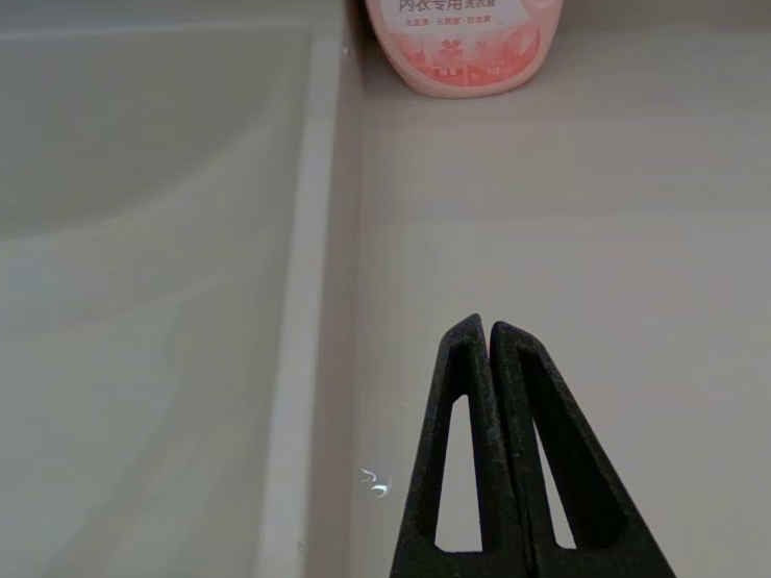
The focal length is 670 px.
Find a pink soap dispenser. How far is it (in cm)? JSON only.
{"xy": [456, 39], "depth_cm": 36.5}
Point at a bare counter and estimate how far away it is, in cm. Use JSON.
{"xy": [765, 355], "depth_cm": 30.2}
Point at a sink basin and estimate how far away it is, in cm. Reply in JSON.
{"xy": [35, 305], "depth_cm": 39.7}
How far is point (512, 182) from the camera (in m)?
0.364
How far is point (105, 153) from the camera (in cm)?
39.3
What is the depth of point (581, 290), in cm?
32.6
